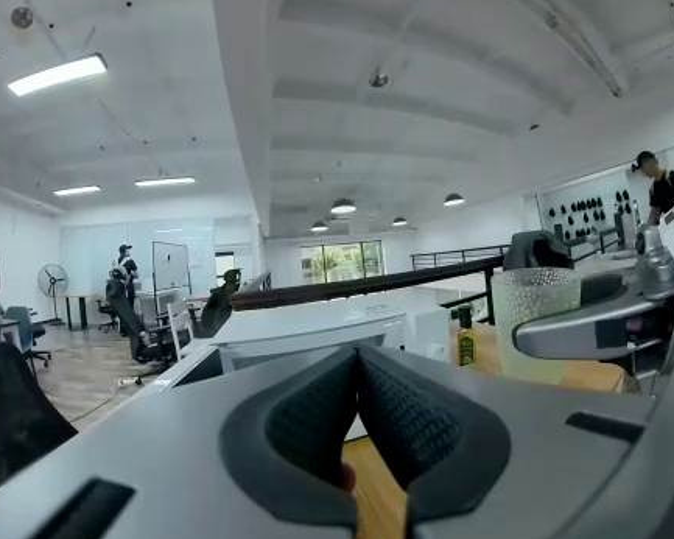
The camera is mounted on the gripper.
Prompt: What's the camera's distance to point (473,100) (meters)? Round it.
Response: Roughly 3.37 m.

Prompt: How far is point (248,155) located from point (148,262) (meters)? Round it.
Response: Roughly 5.03 m.

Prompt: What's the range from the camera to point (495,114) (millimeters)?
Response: Roughly 3777 mm.

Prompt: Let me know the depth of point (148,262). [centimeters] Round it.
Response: Roughly 519 cm.

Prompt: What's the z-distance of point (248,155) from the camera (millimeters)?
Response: Roughly 2145 mm.

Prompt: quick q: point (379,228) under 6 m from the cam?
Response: No.

